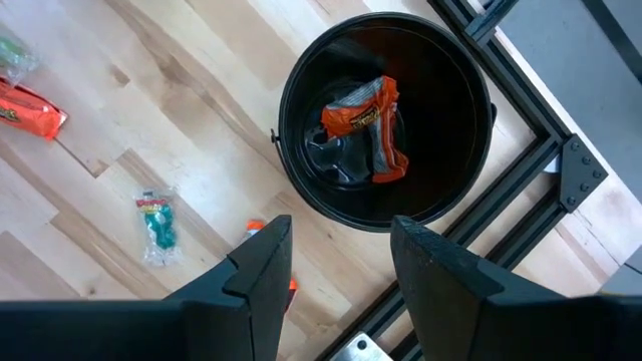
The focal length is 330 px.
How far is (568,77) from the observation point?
127.0 centimetres

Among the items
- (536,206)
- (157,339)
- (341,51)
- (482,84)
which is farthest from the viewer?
(536,206)

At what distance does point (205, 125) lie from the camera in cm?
31.2

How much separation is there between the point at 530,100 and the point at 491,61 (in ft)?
0.191

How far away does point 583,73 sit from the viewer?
127.8 cm

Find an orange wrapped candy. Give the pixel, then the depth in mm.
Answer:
(385,110), 302 mm

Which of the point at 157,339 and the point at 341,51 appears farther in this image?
the point at 341,51

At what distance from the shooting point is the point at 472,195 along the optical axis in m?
0.347

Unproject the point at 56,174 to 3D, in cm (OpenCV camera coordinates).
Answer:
(-24.2, -0.3, 29.8)

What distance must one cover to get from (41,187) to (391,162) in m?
0.323

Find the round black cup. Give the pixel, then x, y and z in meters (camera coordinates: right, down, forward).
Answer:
[441, 120], at (0.104, -0.049, 0.277)

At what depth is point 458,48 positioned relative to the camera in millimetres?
219

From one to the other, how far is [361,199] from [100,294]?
0.867 feet

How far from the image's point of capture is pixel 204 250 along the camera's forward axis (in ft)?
1.041

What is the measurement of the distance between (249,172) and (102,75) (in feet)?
0.528

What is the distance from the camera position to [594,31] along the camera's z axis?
1.275 metres

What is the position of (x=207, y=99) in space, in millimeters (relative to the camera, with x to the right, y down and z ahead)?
(-107, -75, 311)

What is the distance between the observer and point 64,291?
30.3 centimetres
